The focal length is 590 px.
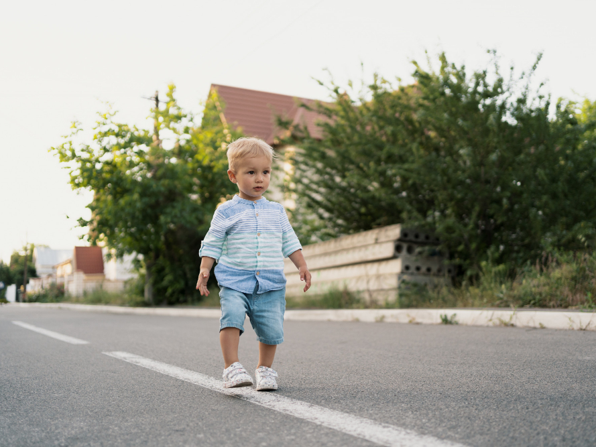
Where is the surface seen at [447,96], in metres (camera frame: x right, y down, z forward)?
(2.41, -2.05, 9.47)

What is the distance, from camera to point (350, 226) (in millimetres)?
12270

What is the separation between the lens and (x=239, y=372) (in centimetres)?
337

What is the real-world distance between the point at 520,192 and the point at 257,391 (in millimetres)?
6733

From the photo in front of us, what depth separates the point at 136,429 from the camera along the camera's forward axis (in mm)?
2618

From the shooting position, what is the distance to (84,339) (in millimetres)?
7441

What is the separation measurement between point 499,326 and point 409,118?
4.47 m

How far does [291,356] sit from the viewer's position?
205 inches

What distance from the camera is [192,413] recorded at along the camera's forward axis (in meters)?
2.91

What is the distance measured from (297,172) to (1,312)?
16.6 metres

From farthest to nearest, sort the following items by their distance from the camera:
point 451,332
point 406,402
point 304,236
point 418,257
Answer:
point 304,236 → point 418,257 → point 451,332 → point 406,402

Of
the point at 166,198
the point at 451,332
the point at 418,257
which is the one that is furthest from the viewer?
the point at 166,198

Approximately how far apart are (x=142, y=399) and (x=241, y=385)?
0.55m

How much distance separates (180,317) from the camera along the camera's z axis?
1412cm

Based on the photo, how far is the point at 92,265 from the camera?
197 feet

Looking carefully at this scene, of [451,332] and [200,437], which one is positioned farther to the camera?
[451,332]

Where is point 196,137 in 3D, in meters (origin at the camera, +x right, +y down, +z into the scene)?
(-3.17, -2.67, 18.47)

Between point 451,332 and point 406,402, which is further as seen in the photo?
point 451,332

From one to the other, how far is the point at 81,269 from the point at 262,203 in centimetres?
5992

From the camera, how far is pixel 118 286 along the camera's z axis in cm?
4600

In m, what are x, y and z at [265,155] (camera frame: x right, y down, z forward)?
(-0.19, -0.40, 3.45)

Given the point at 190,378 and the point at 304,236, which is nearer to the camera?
the point at 190,378

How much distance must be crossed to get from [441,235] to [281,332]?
667cm
